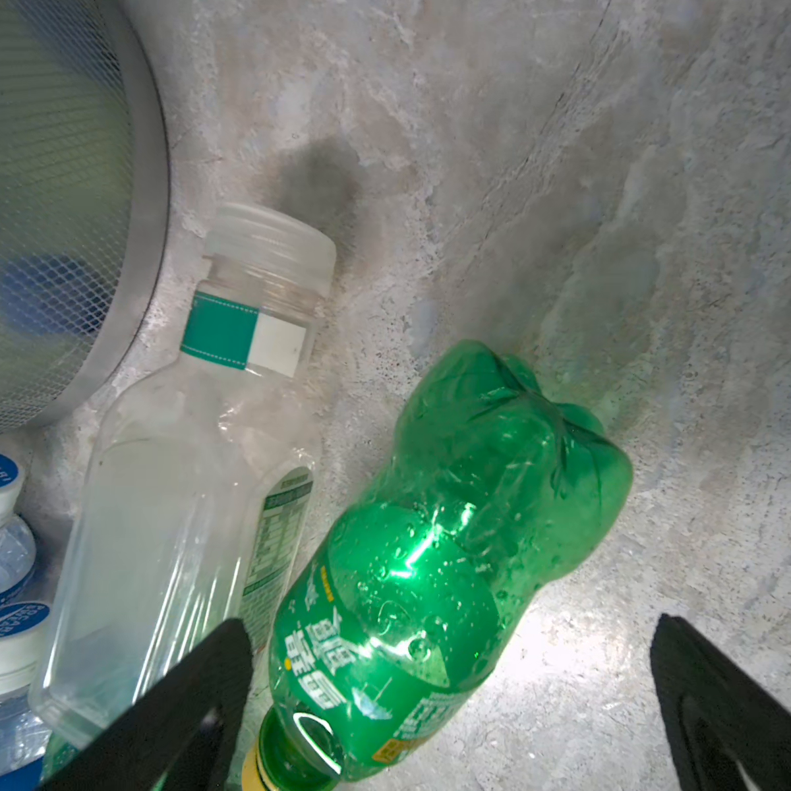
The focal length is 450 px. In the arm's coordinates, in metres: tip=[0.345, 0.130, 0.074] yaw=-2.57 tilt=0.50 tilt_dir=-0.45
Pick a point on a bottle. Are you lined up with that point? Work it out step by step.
Bottle: pixel (495, 498)
Spot straight below the gripper: (456, 615)
Error right in the image ~ 0.009 m
Error up in the image ~ 0.026 m
Image right, in the arm's axes = (cos(yaw), sin(yaw)) = (cos(-2.57), sin(-2.57)) = (-0.841, -0.541)
Image up, in the arm's axes = (-sin(yaw), cos(yaw)) = (0.541, -0.841)
Move = error right * image right + error up * image up = 0.009 * (-0.841, -0.541) + 0.026 * (0.541, -0.841) = (0.006, -0.027) m
New position = tip + move = (0.345, 0.130) + (0.006, -0.027) = (0.351, 0.103) m
Distance to move = sqrt(0.006**2 + (-0.027)**2) = 0.028 m
Lined up (within 0.02 m)? 0.028 >= 0.02, so no
